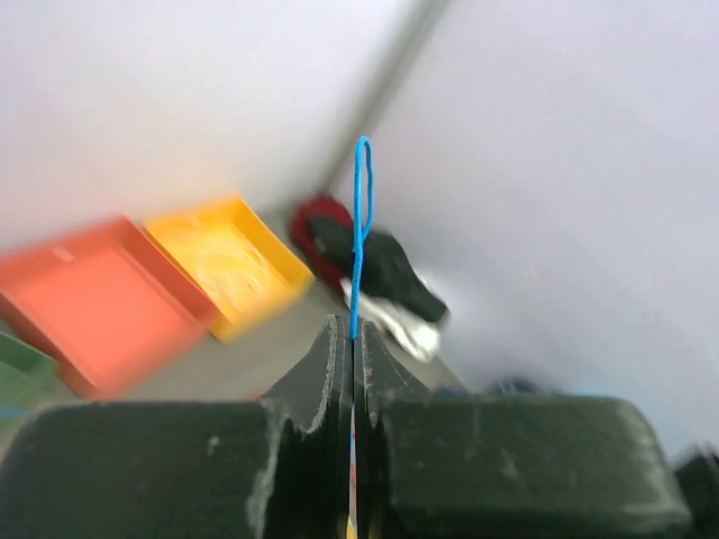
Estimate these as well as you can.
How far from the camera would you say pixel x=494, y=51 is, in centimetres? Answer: 67 centimetres
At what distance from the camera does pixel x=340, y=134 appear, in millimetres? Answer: 854 millimetres
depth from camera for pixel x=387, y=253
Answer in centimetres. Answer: 73 centimetres
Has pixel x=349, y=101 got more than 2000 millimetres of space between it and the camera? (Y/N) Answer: N
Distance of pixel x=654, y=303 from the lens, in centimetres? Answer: 64 centimetres
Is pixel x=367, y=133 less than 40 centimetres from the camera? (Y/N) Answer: N
